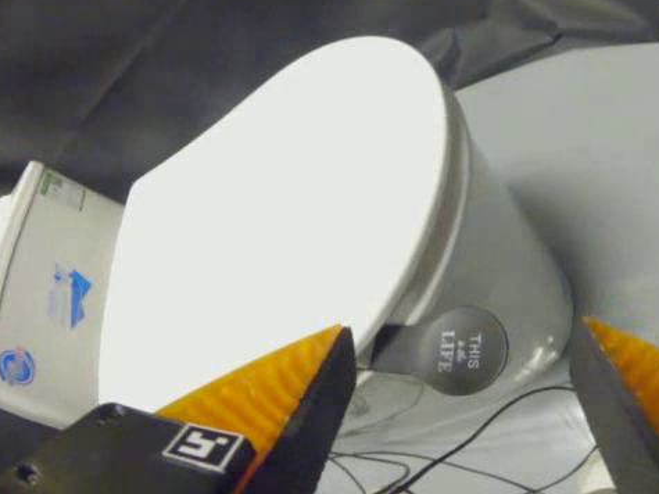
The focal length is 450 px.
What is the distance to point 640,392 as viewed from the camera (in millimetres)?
95

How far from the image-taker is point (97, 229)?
1.929 ft

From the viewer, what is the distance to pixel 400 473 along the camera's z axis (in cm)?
54.6

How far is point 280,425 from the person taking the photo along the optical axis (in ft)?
0.352

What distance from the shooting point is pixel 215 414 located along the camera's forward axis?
4.37 inches

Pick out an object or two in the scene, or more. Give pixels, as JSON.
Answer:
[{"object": "cistern", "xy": [32, 303]}, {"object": "white toilet", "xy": [483, 246]}]

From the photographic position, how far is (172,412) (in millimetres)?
109

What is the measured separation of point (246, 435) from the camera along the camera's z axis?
0.102 metres
